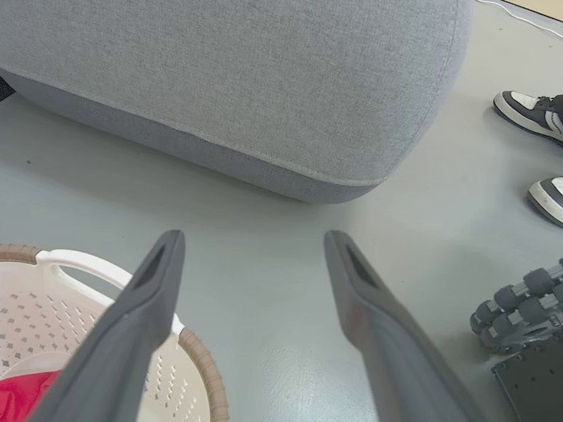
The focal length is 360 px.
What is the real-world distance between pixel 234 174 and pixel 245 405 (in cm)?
26.5

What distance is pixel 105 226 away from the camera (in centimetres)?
43.6

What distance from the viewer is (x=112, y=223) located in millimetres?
442

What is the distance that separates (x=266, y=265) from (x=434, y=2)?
32.7 cm

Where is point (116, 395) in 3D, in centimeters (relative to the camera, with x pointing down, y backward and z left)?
(3.2, -6.1, 2.8)

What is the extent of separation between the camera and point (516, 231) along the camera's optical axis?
61.3 cm

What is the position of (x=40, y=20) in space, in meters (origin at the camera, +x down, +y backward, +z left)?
(-0.200, -0.344, 0.254)

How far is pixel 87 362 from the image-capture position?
60mm

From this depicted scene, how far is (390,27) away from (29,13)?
14.22 inches

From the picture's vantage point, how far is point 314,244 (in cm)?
49.4

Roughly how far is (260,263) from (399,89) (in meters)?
0.259

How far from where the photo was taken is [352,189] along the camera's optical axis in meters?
0.427

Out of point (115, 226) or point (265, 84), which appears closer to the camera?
point (265, 84)

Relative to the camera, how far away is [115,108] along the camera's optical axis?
0.409 metres

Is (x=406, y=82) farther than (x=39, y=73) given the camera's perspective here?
No

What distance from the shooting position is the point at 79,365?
60mm

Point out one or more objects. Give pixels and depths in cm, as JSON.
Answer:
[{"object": "basket", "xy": [16, 256], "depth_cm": 22.4}, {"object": "seat", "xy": [233, 50], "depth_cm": 31.5}]

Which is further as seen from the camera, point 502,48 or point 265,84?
point 502,48
